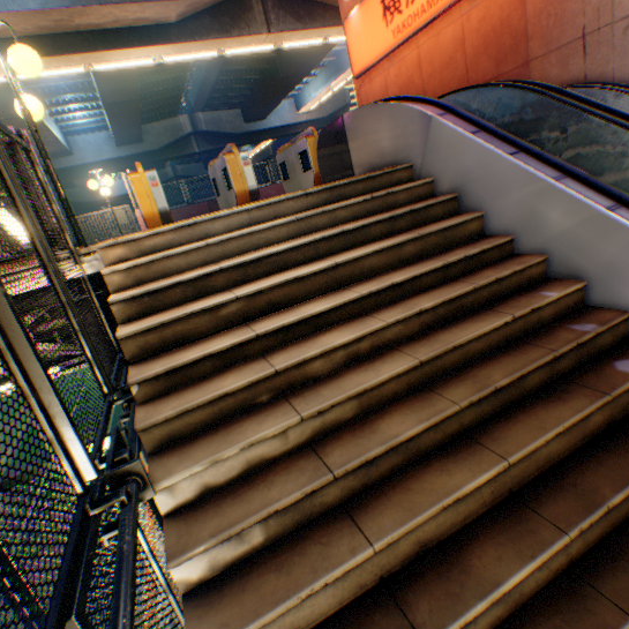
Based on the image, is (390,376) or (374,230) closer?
(390,376)

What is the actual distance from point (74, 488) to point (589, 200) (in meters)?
4.44

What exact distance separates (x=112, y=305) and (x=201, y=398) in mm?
1348

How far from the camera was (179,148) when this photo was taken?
1313 inches

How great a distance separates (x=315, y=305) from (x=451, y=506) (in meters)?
1.85

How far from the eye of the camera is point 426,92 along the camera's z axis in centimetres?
990

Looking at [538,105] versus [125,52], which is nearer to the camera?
[538,105]

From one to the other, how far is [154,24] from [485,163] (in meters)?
14.3

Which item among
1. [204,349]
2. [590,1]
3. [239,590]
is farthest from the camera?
[590,1]

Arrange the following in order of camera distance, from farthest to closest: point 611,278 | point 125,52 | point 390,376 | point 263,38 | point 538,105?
1. point 263,38
2. point 125,52
3. point 538,105
4. point 611,278
5. point 390,376

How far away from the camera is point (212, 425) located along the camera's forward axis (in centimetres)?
267

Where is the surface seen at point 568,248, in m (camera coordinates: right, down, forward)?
(2.40, -0.63, 3.54)

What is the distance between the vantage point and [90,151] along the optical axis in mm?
29516

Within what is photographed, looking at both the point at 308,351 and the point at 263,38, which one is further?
the point at 263,38

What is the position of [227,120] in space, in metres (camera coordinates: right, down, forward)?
(-7.90, -17.62, 33.26)

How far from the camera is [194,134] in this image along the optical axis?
33522 mm

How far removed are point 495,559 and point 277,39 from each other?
721 inches

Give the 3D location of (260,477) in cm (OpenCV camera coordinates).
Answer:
(-36, 105, 240)

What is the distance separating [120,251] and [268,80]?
91.0 feet

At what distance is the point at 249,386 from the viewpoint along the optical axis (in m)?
2.74

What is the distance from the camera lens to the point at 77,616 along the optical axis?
1.41 meters

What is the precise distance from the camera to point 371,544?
2040 mm

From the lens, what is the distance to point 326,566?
1.98 m
